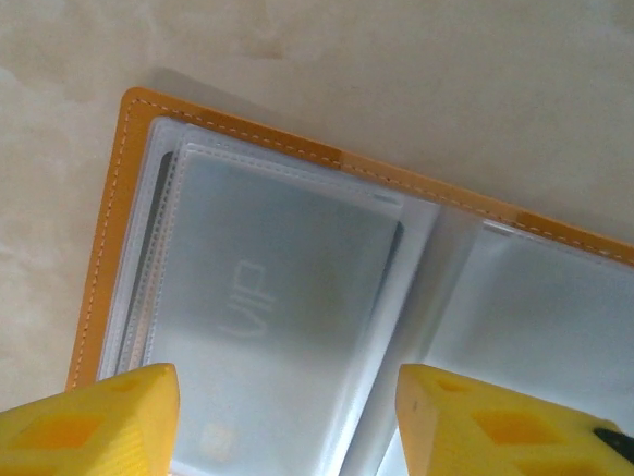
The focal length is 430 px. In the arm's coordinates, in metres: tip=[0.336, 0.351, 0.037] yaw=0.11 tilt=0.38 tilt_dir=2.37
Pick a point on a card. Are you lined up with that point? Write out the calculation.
Card: at (265, 296)
Where the gripper would land: (304, 350)
Error right in the image ≈ -0.010 m
Error up in the image ≈ 0.014 m
Image right, in the arm's axes = (cos(yaw), sin(yaw)) = (cos(0.11), sin(0.11)) = (0.994, 0.110)
Image up, in the arm's axes = (-sin(yaw), cos(yaw)) = (-0.110, 0.994)
Move = error right × image right + error up × image up = -0.010 × (0.994, 0.110) + 0.014 × (-0.110, 0.994) = (-0.011, 0.013) m
Target = tip + move = (0.336, 0.351) + (-0.011, 0.013) = (0.325, 0.364) m
Length of the move = √((-0.011)² + 0.013²) = 0.017 m
Lined up (within 0.02 m)? 0.017 < 0.02, so yes
